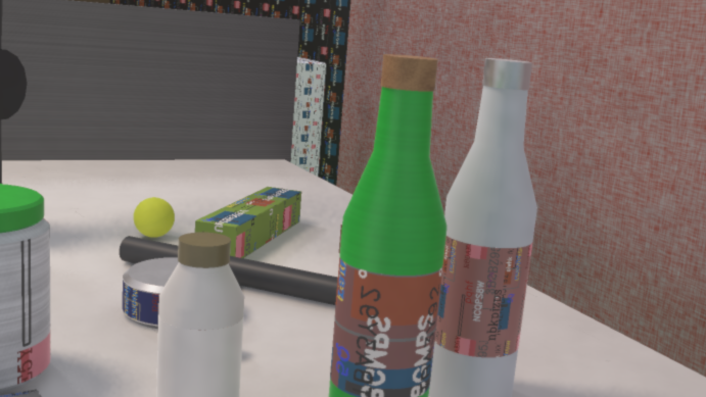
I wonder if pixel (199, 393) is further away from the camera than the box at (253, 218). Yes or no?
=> no
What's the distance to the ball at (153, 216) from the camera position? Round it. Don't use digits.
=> eighty-six centimetres
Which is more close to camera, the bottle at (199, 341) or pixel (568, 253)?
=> the bottle at (199, 341)
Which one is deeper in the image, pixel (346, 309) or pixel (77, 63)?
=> pixel (77, 63)
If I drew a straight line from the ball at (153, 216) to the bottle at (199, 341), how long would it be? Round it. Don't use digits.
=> forty-one centimetres
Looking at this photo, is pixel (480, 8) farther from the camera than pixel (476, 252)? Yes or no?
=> yes
